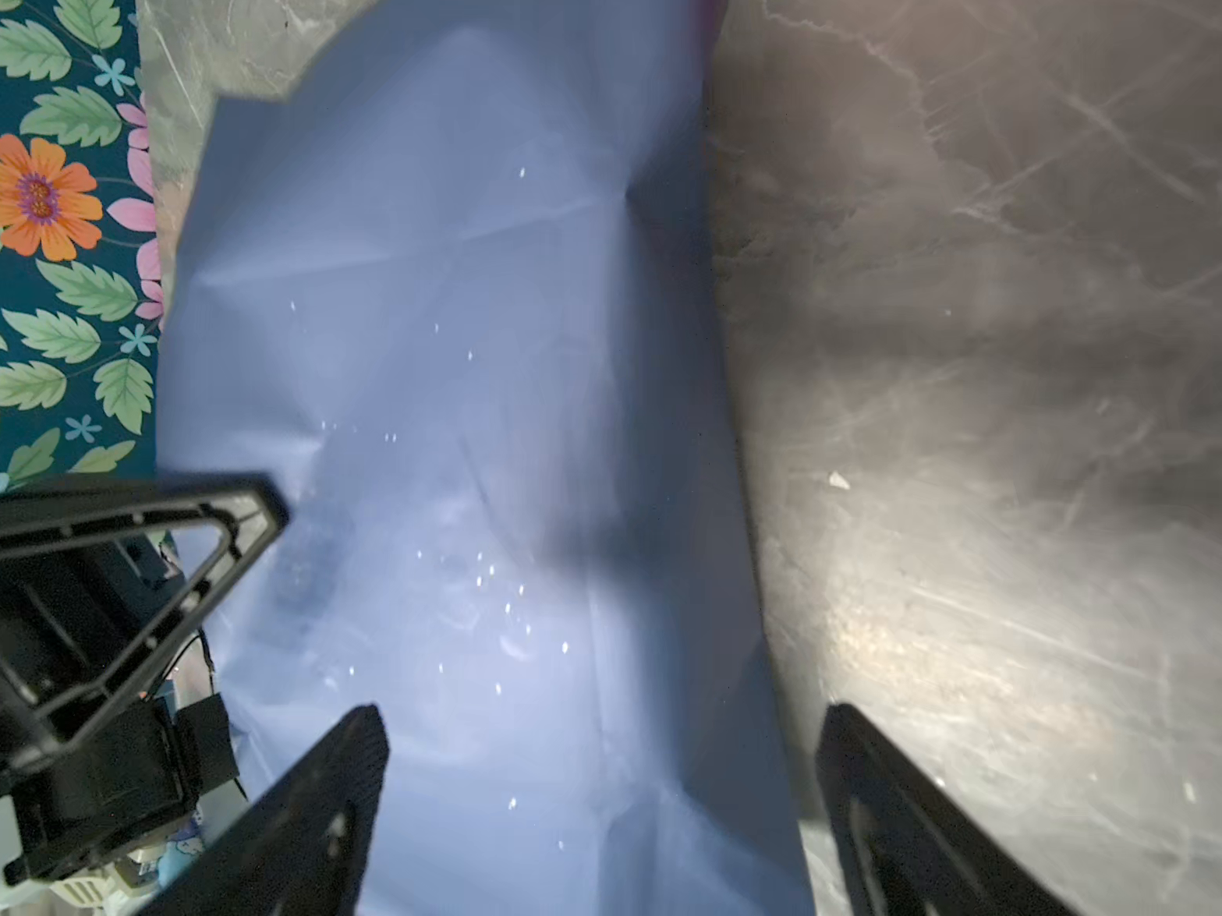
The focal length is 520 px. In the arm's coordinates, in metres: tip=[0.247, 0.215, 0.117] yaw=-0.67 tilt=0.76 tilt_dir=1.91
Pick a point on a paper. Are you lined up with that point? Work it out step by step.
Paper: at (463, 385)
Going straight down, the gripper lands at: (788, 570)
Gap right in the image ≈ -0.049 m
Gap up in the image ≈ 0.058 m
Image right, in the arm's axes = (cos(yaw), sin(yaw)) = (cos(-0.67), sin(-0.67)) = (0.784, -0.621)
Image up, in the arm's axes = (-sin(yaw), cos(yaw)) = (0.621, 0.784)
Move = gap right × image right + gap up × image up = -0.049 × (0.784, -0.621) + 0.058 × (0.621, 0.784) = (-0.002, 0.076) m
New position = tip + move = (0.247, 0.215) + (-0.002, 0.076) = (0.245, 0.291) m
Length of the move = √((-0.002)² + 0.076²) = 0.076 m
Lined up (within 0.02 m)? 0.076 ≥ 0.02, so no
